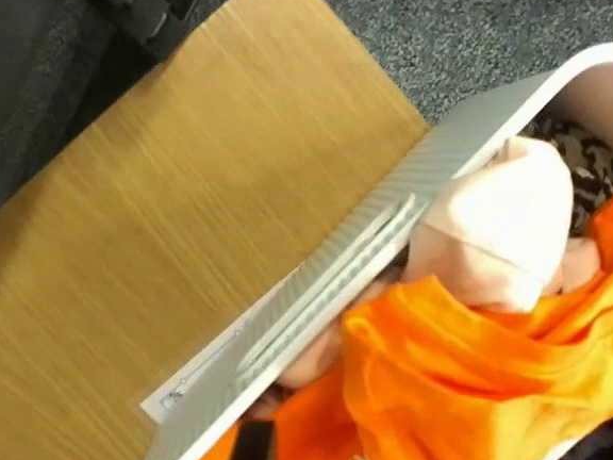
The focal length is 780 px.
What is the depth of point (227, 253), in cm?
43.8
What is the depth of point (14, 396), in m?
0.44
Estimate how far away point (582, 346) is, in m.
0.26
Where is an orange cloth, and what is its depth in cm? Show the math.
Location: (416, 434)
Edges: (421, 280), (558, 442)
Span in the image = √((558 - 421)² + (442 - 280)²) = 212 px
Real span ≈ 7.4 cm
Distance from the camera = focal length · real span / span in the image = 780 · 7.4 / 212 = 27.2 cm
